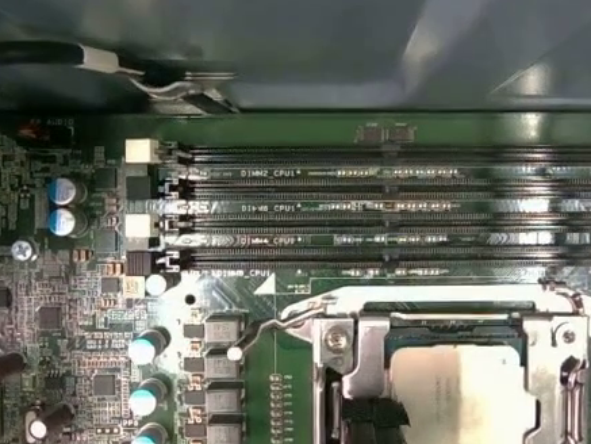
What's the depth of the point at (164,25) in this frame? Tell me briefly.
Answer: Seen from the camera, the point at (164,25) lies at a depth of 0.107 m.
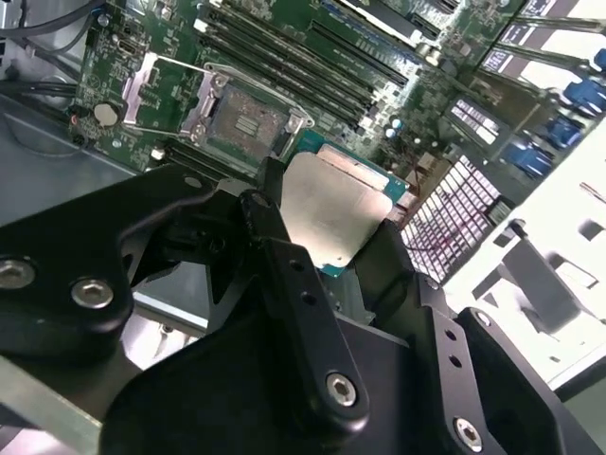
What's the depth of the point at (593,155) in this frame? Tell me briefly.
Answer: Seen from the camera, the point at (593,155) lies at a depth of 0.182 m.
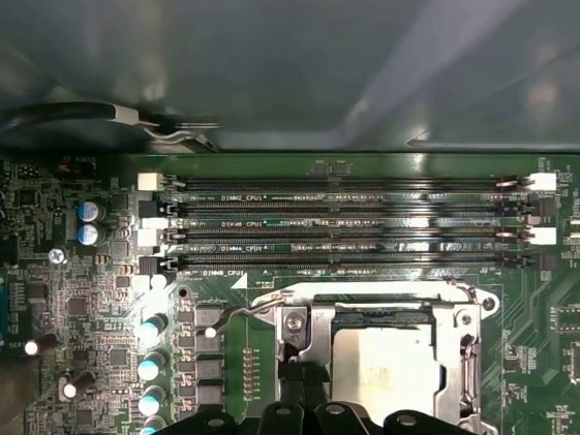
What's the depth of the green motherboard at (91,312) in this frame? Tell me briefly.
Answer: Seen from the camera, the green motherboard at (91,312) lies at a depth of 0.163 m.
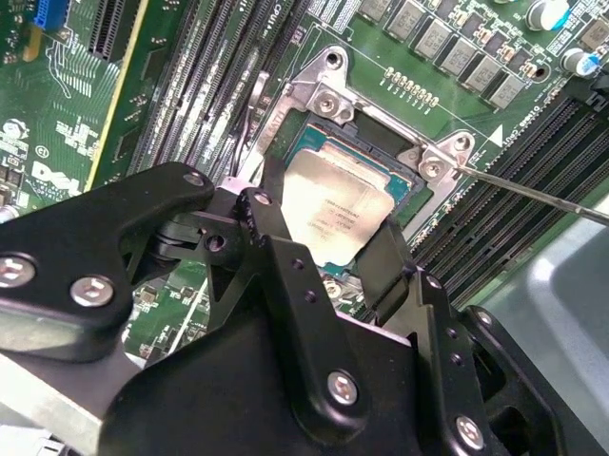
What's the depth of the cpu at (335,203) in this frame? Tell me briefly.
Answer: Seen from the camera, the cpu at (335,203) lies at a depth of 0.144 m.
